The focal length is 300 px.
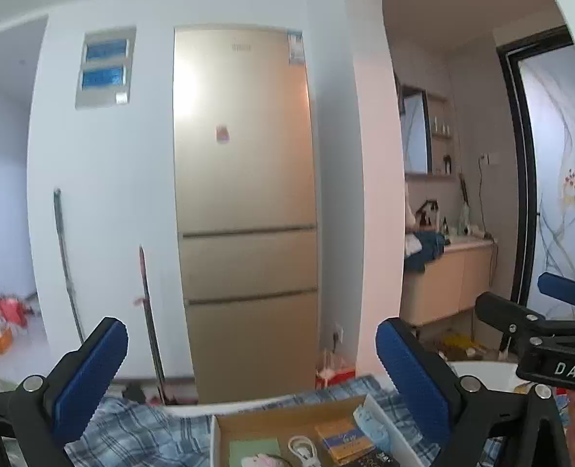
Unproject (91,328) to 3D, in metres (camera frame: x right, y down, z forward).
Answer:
(-1.092, 0.546, 1.366)

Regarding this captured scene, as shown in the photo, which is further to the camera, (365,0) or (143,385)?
(143,385)

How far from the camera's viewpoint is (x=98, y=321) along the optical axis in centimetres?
137.6

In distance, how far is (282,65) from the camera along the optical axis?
1.04 m

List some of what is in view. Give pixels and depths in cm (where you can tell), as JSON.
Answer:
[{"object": "gold fridge", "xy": [248, 221], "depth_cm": 106.4}, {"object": "white cable", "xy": [309, 464]}, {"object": "cardboard box", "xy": [222, 464], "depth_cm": 30.1}, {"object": "blue plaid shirt", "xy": [151, 459], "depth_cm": 28.5}]

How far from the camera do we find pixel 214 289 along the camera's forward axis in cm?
105.3

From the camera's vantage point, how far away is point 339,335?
1.54m

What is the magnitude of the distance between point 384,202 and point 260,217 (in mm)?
596

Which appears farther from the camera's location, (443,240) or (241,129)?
(443,240)

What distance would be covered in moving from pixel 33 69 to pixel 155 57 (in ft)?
5.48

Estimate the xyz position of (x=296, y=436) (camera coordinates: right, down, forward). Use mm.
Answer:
(23, 297, 367)

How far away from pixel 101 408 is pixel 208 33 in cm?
121.4

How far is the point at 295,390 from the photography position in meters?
1.20

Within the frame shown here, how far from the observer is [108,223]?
1.36m

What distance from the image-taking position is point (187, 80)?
94.4cm

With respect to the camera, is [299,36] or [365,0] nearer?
[299,36]

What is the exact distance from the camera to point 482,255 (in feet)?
5.06

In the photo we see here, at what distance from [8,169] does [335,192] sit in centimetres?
331.9
